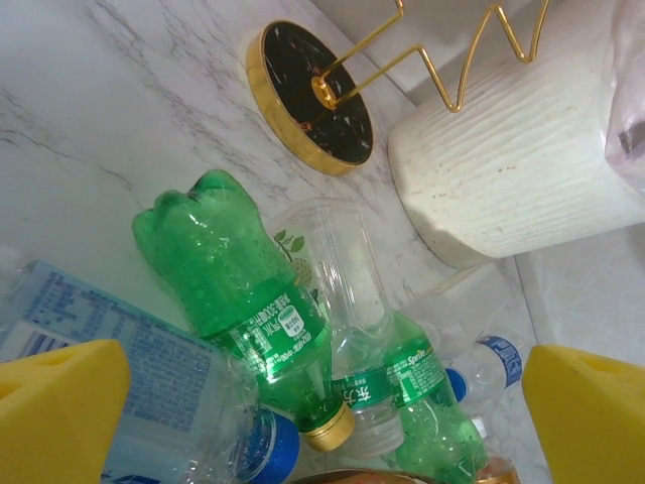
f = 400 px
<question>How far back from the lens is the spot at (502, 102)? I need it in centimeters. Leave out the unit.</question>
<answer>38.0</answer>
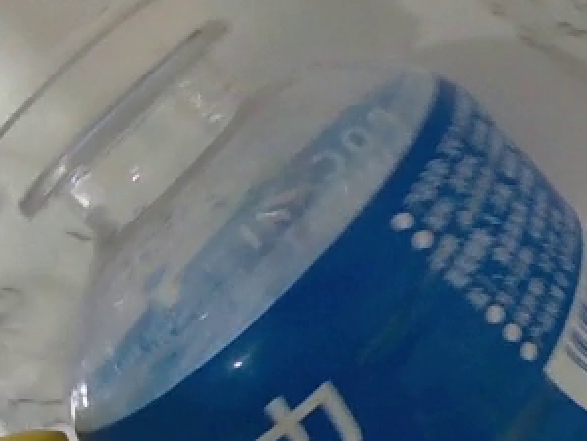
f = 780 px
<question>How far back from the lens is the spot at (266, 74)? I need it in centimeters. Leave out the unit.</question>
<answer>12.8</answer>
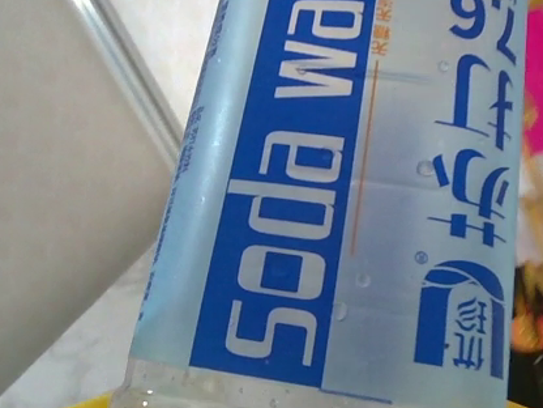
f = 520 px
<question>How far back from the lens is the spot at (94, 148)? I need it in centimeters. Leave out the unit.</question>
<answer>80.0</answer>
